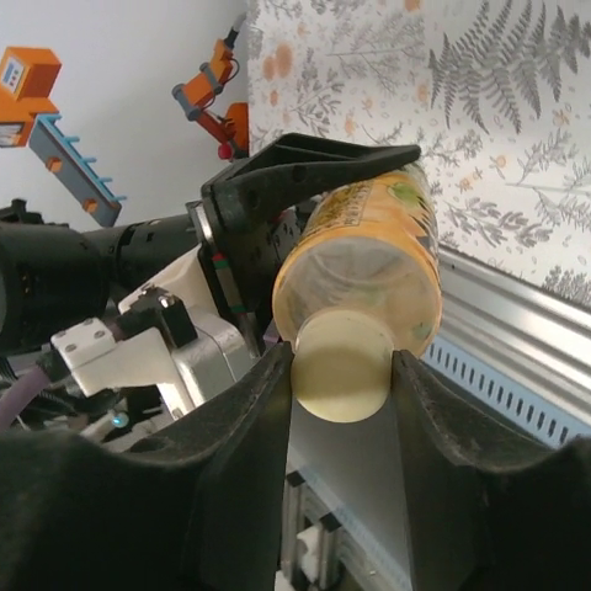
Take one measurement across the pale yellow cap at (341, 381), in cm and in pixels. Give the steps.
Actual span ~ 3.4 cm
Edges: (339, 423), (345, 309)
Apparent span = sqrt((345 - 339)**2 + (423 - 309)**2) = 114 px
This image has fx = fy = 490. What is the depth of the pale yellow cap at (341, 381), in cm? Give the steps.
Depth = focal length * actual span / apparent span = 490 * 3.4 / 114 = 14.6 cm
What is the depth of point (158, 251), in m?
0.241
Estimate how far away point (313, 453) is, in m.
0.806
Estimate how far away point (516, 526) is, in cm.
4.9
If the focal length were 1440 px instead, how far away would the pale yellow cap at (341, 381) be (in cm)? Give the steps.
Depth = focal length * actual span / apparent span = 1440 * 3.4 / 114 = 42.9 cm
